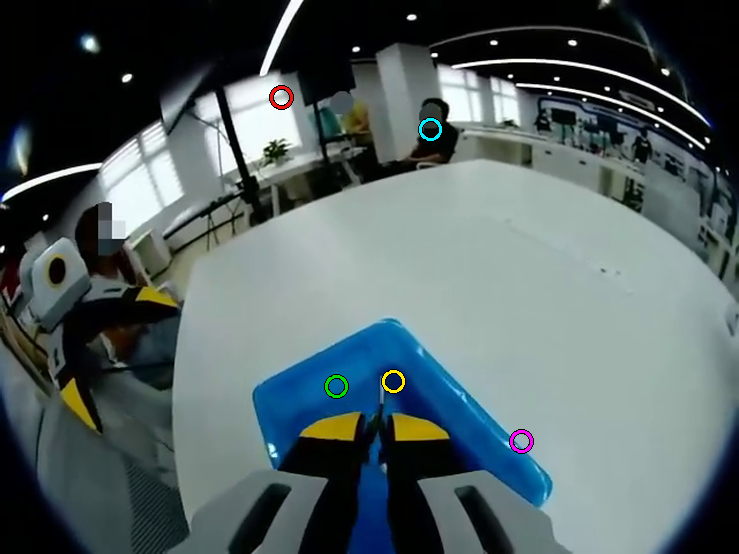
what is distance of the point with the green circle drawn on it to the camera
7.5 inches.
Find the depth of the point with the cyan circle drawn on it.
Around 64.5 inches.
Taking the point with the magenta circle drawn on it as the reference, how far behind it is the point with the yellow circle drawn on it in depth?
The point with the yellow circle drawn on it is 2.4 inches farther back.
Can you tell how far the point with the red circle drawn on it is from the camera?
Maybe 105.9 inches.
